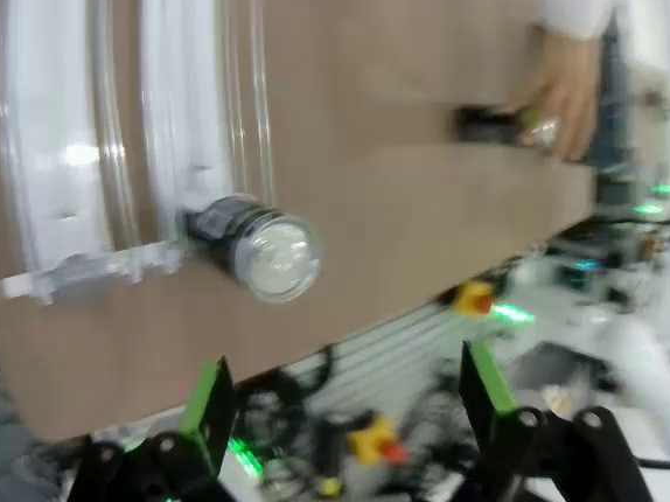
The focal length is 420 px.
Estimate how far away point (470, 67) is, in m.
0.57
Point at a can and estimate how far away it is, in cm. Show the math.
Location: (266, 248)
Endpoints: (229, 273), (279, 210)
Apparent size = sqrt((279 - 229)**2 + (273 - 210)**2) = 80 px
Physical size ~ 4.8 cm
Depth = focal length * physical size / apparent size = 420 * 4.8 / 80 = 25.2 cm
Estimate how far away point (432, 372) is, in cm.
88.4
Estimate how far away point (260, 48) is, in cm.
36.8
